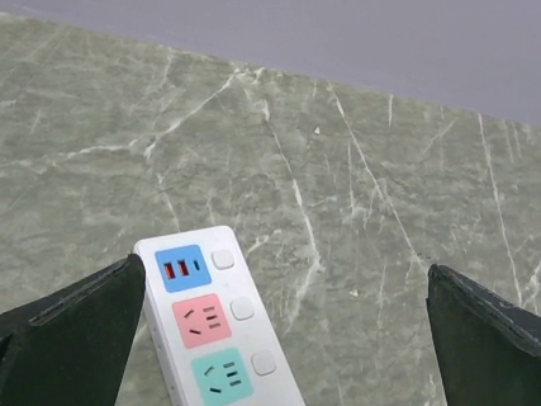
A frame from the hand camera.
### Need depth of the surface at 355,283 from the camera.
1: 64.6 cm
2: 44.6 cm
2: 44.6 cm

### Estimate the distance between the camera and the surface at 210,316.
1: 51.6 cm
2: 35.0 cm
2: 35.0 cm

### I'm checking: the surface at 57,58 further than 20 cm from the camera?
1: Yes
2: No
1: Yes

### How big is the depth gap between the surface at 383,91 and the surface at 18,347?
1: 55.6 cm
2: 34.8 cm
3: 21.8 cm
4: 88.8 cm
1: 55.6 cm

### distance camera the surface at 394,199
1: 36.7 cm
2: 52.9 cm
2: 52.9 cm

